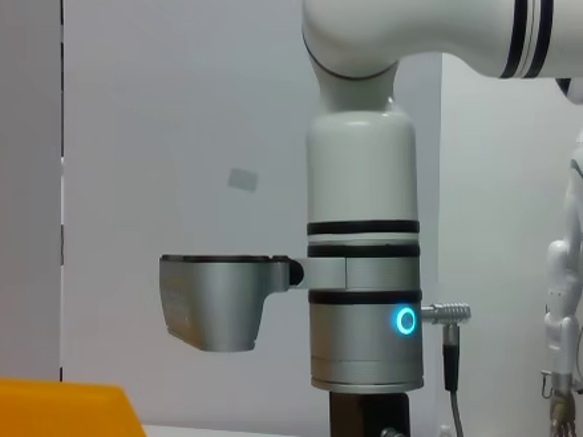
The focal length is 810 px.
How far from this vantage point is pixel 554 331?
241.1 cm

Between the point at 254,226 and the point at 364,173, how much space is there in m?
0.416

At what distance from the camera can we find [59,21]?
0.865 m

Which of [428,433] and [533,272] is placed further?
[533,272]

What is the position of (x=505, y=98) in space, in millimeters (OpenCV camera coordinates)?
(686, -385, 2641)

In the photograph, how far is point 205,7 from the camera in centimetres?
85.2

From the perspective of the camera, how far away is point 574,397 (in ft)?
8.019

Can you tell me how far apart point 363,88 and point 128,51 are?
47.1 cm

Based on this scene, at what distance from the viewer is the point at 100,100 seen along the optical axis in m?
0.866

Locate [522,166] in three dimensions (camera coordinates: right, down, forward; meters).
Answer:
(0.738, -0.166, 2.634)

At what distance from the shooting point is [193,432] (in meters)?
0.853

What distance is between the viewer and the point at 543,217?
2.622m

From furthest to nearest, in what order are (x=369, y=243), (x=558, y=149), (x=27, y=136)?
(x=558, y=149), (x=27, y=136), (x=369, y=243)

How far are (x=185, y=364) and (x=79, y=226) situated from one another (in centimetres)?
18.9

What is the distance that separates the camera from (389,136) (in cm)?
45.5

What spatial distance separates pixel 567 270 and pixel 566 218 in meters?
0.151

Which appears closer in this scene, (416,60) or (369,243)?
(369,243)

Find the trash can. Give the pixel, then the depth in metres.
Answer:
[17,424], 0.555 metres
